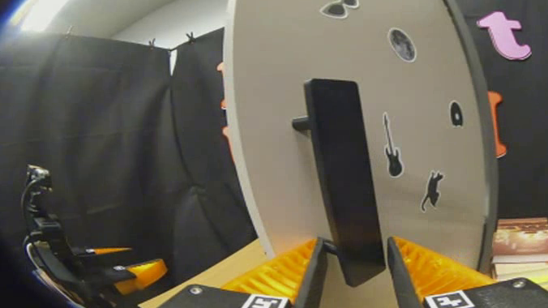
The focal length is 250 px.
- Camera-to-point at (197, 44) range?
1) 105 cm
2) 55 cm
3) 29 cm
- 1) 105 cm
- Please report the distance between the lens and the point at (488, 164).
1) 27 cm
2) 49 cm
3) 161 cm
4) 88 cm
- 1) 27 cm
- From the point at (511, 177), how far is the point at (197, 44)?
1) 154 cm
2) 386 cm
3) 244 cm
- 1) 154 cm
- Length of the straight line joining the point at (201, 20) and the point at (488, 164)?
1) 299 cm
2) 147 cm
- 2) 147 cm
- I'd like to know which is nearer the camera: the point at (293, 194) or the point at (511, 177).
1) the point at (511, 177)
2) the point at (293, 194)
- 2) the point at (293, 194)
